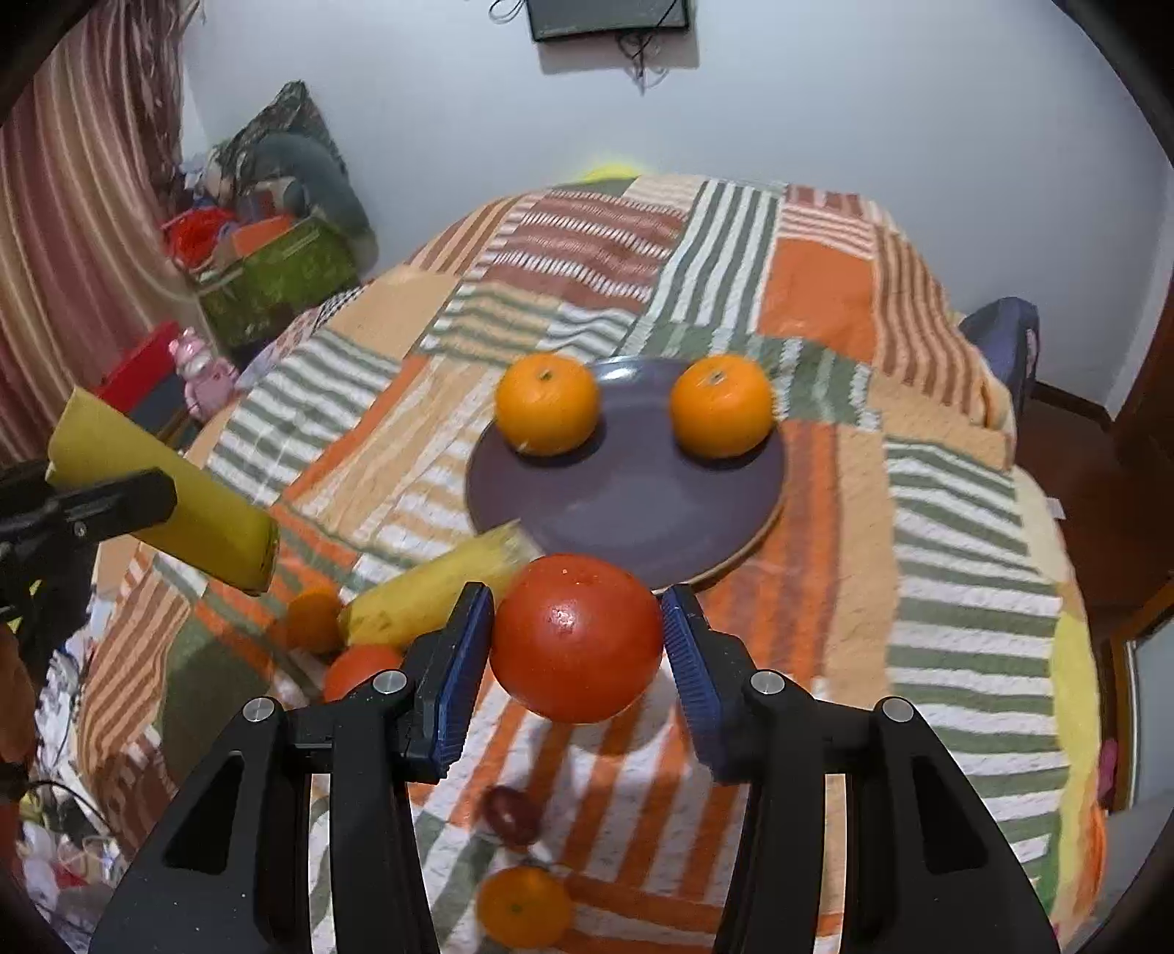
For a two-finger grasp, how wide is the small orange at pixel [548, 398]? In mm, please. 64 millimetres.
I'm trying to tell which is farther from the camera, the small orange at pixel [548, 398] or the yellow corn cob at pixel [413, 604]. The small orange.
